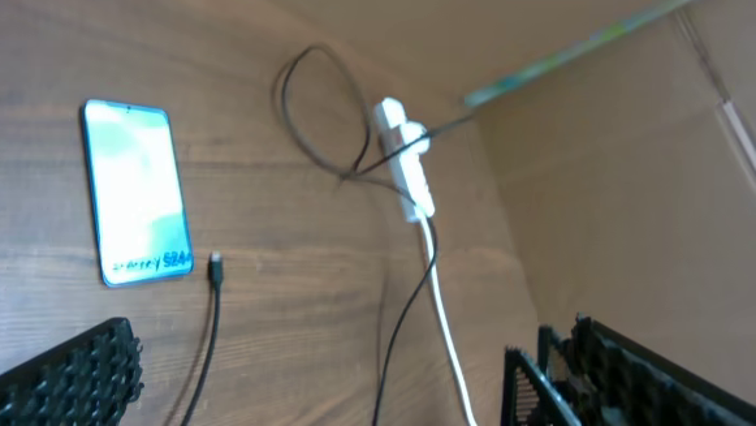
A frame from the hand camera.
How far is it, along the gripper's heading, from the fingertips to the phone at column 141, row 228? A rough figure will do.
That'd be 23 centimetres.
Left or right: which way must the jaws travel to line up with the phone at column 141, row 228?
For the phone at column 141, row 228, it's left.
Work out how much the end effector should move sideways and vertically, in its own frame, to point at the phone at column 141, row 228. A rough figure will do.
Move 17 centimetres to the left and 11 centimetres down.
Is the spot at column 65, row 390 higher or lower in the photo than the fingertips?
In the photo, the spot at column 65, row 390 appears lower than the fingertips.
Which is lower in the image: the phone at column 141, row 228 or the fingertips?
In the image, the fingertips appear lower than the phone at column 141, row 228.
